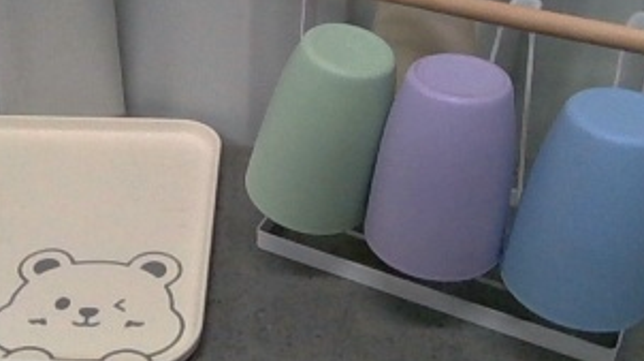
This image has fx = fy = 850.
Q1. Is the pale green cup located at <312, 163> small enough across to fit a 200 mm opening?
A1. Yes

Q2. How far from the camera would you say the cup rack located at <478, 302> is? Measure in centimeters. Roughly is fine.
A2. Roughly 50 cm

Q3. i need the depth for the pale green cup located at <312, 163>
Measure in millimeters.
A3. Roughly 482 mm

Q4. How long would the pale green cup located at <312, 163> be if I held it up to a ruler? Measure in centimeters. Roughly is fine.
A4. Roughly 12 cm

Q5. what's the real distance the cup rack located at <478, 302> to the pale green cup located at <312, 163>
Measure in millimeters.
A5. Roughly 131 mm

